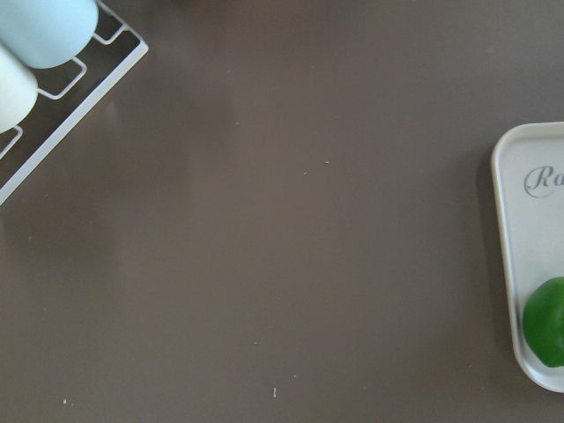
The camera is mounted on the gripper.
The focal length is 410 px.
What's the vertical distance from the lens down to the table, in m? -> The camera is at 0.364 m.
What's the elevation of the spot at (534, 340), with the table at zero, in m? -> Its height is 0.030 m.
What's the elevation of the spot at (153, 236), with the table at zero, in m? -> Its height is 0.000 m.
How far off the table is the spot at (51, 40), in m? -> Its height is 0.100 m.
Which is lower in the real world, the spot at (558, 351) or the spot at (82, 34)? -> It's the spot at (558, 351).
